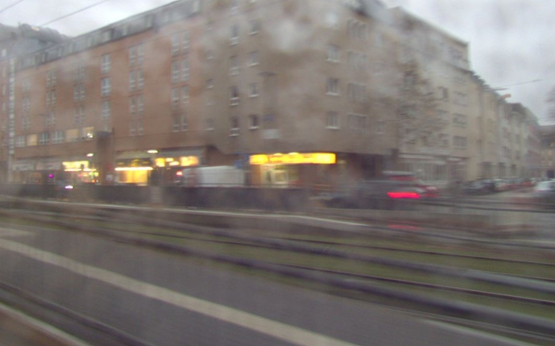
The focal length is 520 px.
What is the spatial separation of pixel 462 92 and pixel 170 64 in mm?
37788

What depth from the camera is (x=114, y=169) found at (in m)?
62.9

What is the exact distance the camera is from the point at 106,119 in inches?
2432

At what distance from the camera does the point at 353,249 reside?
1117 cm

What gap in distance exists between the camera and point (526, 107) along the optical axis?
26.0 metres

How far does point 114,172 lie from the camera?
62.8 metres

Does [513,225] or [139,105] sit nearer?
[513,225]

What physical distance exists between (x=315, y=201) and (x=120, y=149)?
47376 millimetres

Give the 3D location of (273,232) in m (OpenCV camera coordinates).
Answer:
(-0.10, 1.58, 14.14)

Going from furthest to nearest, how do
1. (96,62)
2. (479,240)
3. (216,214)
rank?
(96,62)
(216,214)
(479,240)

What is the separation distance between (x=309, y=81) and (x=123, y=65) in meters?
27.7

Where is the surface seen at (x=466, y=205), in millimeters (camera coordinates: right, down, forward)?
(4800, 789, 13157)

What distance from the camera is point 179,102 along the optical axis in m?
52.4

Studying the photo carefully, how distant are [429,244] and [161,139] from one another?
151 ft

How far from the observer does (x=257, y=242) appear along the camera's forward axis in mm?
12554

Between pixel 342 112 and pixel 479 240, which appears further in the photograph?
pixel 342 112

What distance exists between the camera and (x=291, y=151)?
138 ft

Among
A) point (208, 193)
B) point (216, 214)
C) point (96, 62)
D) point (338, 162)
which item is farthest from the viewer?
point (96, 62)

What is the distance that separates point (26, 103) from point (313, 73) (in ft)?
174

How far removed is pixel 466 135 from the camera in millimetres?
68035

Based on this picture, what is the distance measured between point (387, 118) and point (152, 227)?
36955mm

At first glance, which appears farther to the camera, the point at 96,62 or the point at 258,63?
the point at 96,62

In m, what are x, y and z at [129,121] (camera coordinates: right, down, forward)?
(-16.74, -5.70, 58.17)
